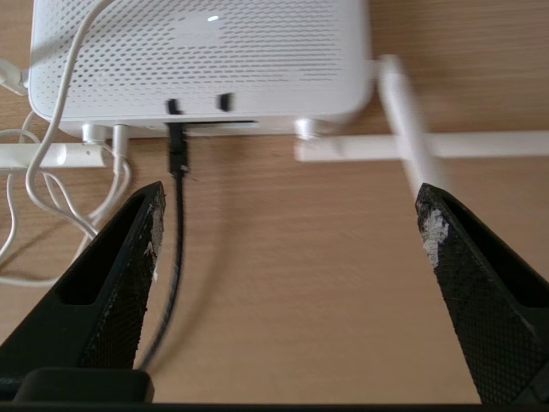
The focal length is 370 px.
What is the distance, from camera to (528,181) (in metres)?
0.25

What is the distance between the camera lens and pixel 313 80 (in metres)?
0.22

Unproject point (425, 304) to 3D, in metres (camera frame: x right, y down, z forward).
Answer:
(0.096, 0.062, 0.236)

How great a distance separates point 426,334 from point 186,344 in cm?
15.0

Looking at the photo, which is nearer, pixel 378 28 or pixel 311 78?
pixel 311 78

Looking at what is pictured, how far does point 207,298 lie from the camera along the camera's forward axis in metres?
0.23

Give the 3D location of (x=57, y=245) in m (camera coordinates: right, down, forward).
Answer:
(-0.141, 0.026, 0.233)

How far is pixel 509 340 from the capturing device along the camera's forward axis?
0.07 m

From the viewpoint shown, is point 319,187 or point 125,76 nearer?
point 125,76

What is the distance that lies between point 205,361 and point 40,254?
4.99 inches

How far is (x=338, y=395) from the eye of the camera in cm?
22.5

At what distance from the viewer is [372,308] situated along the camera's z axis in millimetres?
234

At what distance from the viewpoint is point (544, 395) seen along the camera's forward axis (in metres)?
0.06

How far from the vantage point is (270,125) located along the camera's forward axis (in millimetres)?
233

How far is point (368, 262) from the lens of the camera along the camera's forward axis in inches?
9.39

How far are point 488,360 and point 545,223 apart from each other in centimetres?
21.4

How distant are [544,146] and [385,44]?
0.12 m

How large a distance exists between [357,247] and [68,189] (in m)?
0.19

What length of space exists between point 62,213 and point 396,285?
0.22m

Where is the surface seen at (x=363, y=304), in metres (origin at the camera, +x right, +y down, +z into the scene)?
(0.056, 0.062, 0.234)

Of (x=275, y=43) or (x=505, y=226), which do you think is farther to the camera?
(x=505, y=226)
